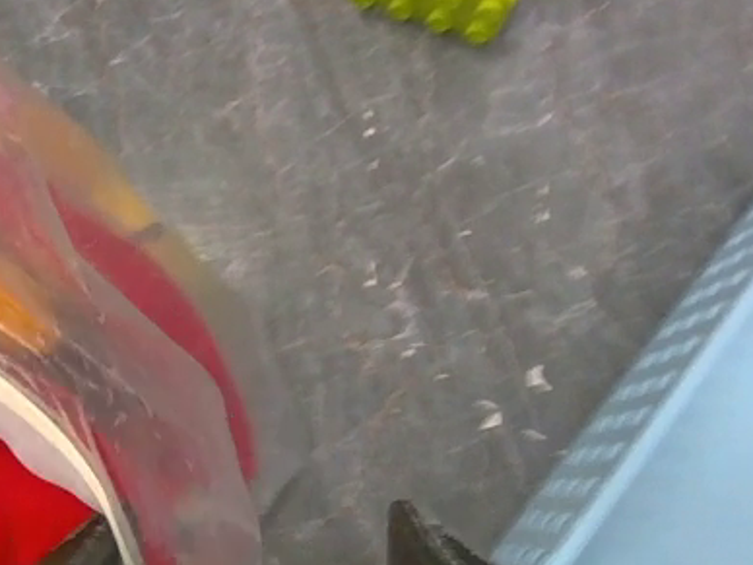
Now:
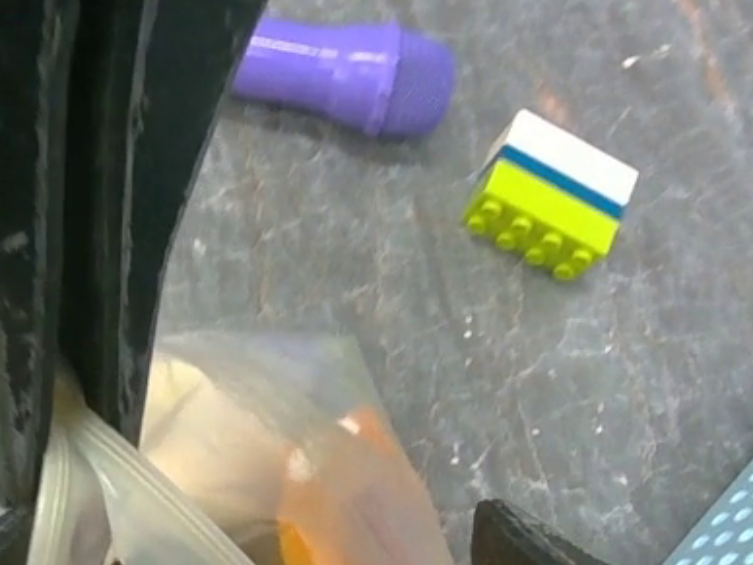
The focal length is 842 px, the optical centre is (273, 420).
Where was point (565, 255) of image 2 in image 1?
[471, 10]
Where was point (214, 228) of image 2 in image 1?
[57, 59]
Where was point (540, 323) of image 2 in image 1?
[458, 103]
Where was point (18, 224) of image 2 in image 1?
moved
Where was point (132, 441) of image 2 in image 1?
moved
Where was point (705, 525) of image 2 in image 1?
[679, 309]
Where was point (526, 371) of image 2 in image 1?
[447, 163]
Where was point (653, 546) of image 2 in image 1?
[623, 343]
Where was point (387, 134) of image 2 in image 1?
out of view
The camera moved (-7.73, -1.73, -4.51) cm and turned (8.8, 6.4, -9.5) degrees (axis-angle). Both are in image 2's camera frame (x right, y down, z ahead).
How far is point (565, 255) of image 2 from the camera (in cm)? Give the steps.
Match in image 1: (471, 10)
Lens distortion: small
Corrected for the turn = (471, 10) rotated by (-8.8, -6.4, 9.5) degrees = (415, 194)
Parallax in x = 415 − 565 = -150 px
Pixels from centre = 415 − 273 = 142 px
Depth = (focal length × move right − pixels from centre × move ahead) / parallax = (842 × (-7.73) − 142 × (-4.51)) / (-150) = (-6508.66 − (-640.42)) / (-150) = -5868.24 / (-150) = 39.1 cm
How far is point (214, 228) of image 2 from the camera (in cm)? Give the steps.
Match in image 1: (57, 59)
Lens distortion: small
Corrected for the turn = (57, 59) rotated by (-8.8, -6.4, 9.5) degrees = (20, 158)
Parallax in x = 20 − 214 = -194 px
Pixels from centre = 20 − 273 = -253 px
Depth = (focal length × move right − pixels from centre × move ahead) / parallax = (842 × (-7.73) − (-253) × (-4.51)) / (-194) = (-6508.66 − 1141.03) / (-194) = -7649.69 / (-194) = 39.4 cm
